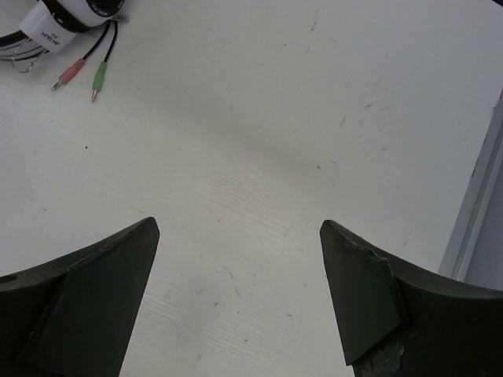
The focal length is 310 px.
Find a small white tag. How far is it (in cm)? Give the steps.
Position in the image: (39, 25)
Opposite edges: (35, 41), (55, 20)
Apparent size = sqrt((55 - 35)^2 + (41 - 20)^2) = 29 px
Actual size: about 2.8 cm
Distance = focal length * actual size / apparent size = 310 * 2.8 / 29 = 29.9 cm
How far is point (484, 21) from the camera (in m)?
0.44
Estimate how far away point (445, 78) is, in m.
0.41
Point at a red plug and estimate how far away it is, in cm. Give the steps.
Position in the image: (72, 71)
Opposite edges: (53, 90), (83, 59)
Apparent size = sqrt((83 - 53)^2 + (90 - 59)^2) = 43 px
Actual size: about 4.8 cm
Distance = focal length * actual size / apparent size = 310 * 4.8 / 43 = 34.6 cm
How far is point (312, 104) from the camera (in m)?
0.38
